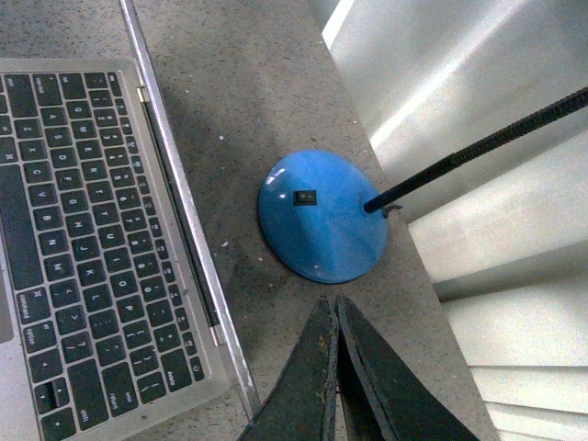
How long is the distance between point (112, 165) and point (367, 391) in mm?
288

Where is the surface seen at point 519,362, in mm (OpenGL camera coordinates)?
(202, -124, -325)

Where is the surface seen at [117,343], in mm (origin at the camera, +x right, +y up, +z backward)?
(-124, -83, -253)

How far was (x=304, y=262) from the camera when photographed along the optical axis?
331 mm

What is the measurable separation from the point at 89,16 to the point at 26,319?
283 mm

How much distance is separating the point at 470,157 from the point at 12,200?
1.061ft

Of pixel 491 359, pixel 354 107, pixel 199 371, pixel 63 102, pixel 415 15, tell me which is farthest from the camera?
pixel 354 107

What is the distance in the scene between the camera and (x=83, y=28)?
33.8 centimetres

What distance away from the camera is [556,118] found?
0.208 meters

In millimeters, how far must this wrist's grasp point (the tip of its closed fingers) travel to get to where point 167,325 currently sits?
205

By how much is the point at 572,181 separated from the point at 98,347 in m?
0.349

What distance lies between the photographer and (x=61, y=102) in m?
0.295

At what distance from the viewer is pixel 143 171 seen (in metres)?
0.305

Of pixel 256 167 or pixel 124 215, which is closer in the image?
pixel 124 215

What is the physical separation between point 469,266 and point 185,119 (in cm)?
31.2

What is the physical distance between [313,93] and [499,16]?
204 millimetres

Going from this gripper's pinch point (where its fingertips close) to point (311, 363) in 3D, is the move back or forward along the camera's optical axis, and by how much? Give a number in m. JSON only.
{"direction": "back", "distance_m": 0.029}

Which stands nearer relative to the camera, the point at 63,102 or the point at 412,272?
the point at 63,102

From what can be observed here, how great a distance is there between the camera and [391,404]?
0.206 ft

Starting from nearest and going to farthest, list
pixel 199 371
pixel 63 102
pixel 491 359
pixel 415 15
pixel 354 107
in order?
pixel 199 371, pixel 63 102, pixel 491 359, pixel 415 15, pixel 354 107

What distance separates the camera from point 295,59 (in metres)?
0.438

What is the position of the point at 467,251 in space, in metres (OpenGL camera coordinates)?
(0.167, -0.026, -0.353)

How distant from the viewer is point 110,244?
0.896ft

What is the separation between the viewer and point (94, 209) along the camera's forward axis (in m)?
0.277

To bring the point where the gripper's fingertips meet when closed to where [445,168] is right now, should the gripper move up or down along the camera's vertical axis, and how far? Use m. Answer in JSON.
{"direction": "up", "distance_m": 0.064}

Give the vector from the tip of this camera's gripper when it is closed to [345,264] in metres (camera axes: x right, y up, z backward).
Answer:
(0.040, -0.014, -0.244)

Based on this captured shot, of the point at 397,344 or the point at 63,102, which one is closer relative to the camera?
the point at 63,102
